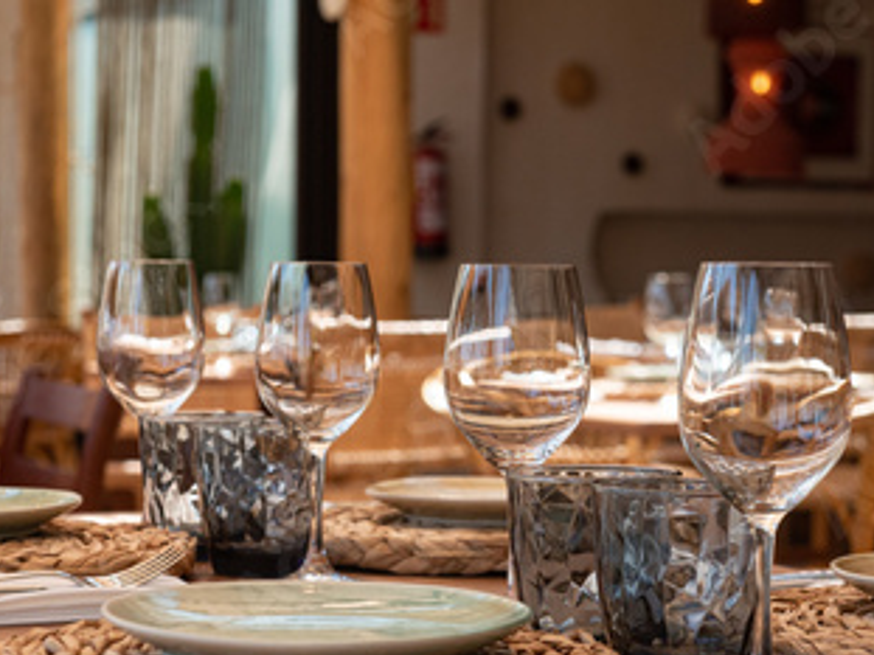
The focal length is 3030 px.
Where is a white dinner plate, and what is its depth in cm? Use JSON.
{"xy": [316, 625], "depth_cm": 156.9}
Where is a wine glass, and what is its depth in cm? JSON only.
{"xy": [768, 428], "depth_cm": 151.3}
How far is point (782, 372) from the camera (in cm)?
150.7
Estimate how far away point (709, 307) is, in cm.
151.5
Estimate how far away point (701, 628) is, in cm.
156.8
